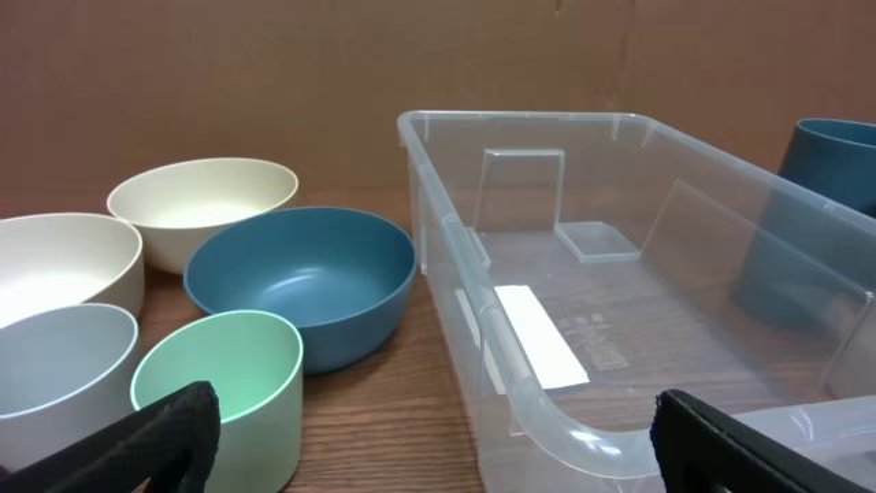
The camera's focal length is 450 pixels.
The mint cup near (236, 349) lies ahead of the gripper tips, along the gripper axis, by 0.132 m.
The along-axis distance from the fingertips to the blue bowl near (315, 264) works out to 0.298 m.
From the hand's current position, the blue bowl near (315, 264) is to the left.
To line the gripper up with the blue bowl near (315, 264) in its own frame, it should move 0.118 m to the left and 0.126 m down.
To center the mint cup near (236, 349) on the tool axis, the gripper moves 0.117 m to the left and 0.092 m down.
